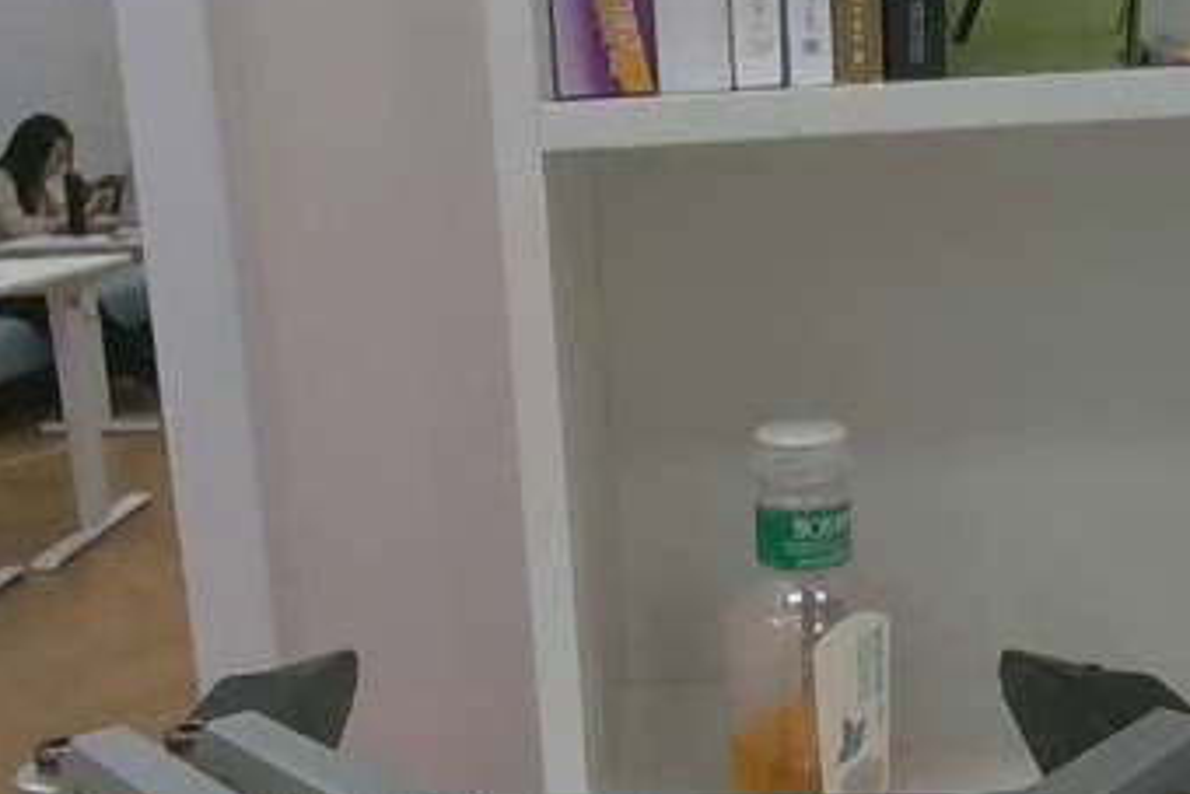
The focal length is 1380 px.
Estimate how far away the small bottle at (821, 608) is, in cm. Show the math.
Physical span ≈ 5.9 cm
Endpoints: (733, 608), (873, 608)
Apparent span = 873 - 733 = 140 px
Distance = focal length · physical span / apparent span = 1380 · 5.9 / 140 = 58.2 cm
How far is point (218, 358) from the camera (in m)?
0.80
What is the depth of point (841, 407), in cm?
77.9
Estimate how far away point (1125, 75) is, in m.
0.51
